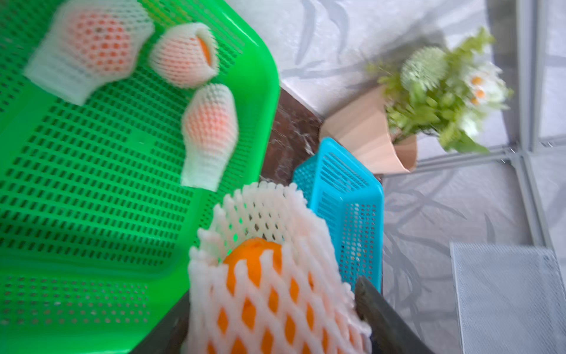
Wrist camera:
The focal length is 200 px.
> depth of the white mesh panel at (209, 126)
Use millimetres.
253 millimeters
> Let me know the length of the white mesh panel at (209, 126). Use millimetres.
133 millimeters
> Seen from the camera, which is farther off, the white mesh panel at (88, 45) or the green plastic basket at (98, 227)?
The green plastic basket
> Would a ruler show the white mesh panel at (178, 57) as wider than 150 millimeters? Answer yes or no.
No
